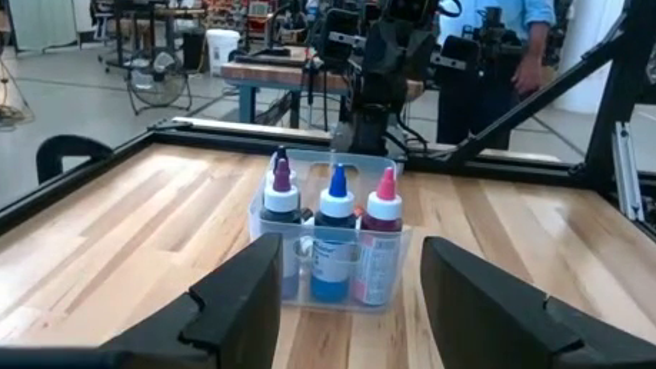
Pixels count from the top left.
<question>Where do I need to move, side to side and up and down, to be pointing at the red-capped food coloring bottle at pixel (378, 266) in inches? Tell me briefly.</question>
<answer>I'd say 1.4 inches to the right and 5.3 inches down.</answer>
<question>how far to the blue-capped bottle at pixel (333, 240) from the fingertips
In inches, please. Tell me briefly.</question>
<answer>Close to 9.8 inches.</answer>
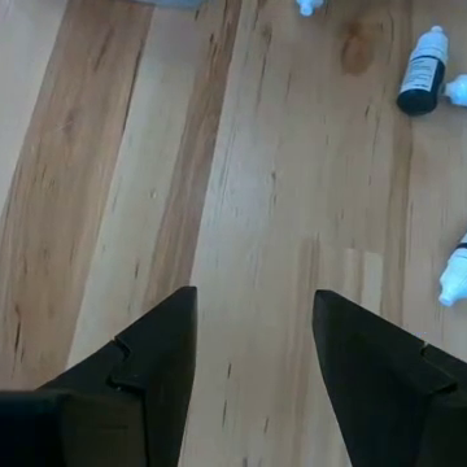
<question>Where do I need to move, side to side and up and down, to be pointing at the dark bottle at pixel (427, 59) in inches? Tell me briefly.</question>
<answer>I'd say 3.5 inches to the right and 2.7 inches up.</answer>
